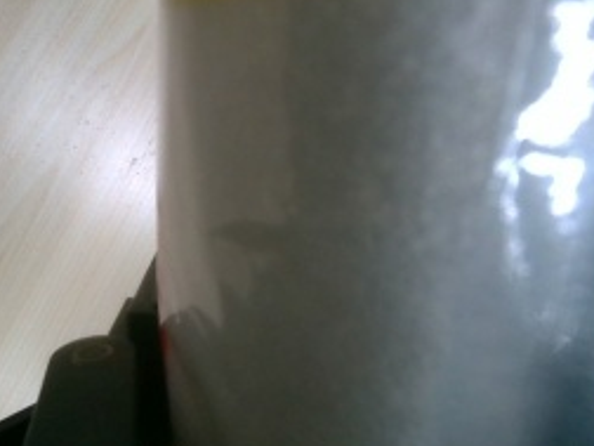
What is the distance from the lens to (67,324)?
33.8 cm

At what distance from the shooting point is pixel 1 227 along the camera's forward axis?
228 mm

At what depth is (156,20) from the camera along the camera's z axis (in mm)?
265

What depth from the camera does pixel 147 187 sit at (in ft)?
1.16

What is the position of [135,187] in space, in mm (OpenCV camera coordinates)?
(-109, -24, 336)

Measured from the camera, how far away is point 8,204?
0.23 m

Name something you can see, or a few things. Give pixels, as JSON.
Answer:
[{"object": "bag", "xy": [416, 234]}]

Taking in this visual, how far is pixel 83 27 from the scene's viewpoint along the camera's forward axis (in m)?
0.22

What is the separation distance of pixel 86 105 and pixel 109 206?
0.282 ft

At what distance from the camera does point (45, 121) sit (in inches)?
8.80

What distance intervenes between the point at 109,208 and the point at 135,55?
102 millimetres

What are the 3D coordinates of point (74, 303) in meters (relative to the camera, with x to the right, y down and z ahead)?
(-0.151, 0.054, 0.334)

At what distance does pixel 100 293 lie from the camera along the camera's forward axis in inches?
14.42

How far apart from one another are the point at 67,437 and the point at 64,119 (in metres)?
0.21
